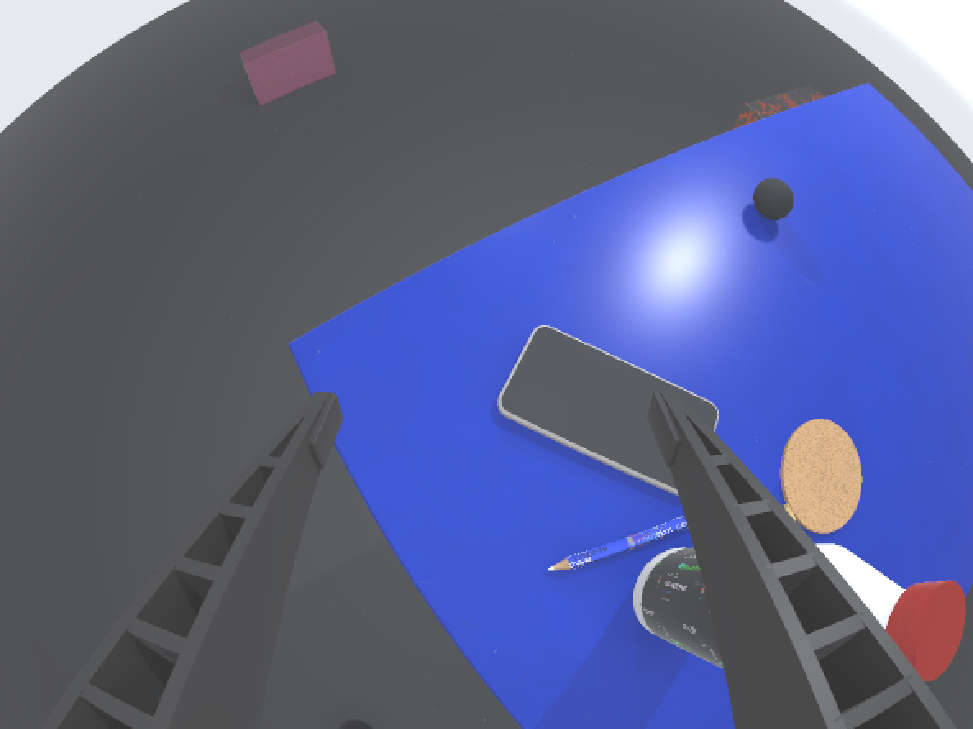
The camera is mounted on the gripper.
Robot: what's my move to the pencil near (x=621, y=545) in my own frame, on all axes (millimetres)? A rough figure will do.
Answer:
right 77, then down 162, then forward 55
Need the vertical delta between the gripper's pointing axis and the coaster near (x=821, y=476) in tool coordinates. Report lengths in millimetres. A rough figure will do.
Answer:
down 156
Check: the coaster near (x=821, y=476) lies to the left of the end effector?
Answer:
no
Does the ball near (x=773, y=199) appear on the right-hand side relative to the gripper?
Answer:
yes
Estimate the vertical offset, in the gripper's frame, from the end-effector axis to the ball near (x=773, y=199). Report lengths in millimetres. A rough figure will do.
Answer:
up 7
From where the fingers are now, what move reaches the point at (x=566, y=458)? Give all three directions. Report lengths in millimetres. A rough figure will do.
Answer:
right 46, then down 136, then forward 108
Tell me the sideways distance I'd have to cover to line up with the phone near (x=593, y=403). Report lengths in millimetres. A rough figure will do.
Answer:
right 64
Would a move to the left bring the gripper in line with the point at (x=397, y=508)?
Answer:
yes
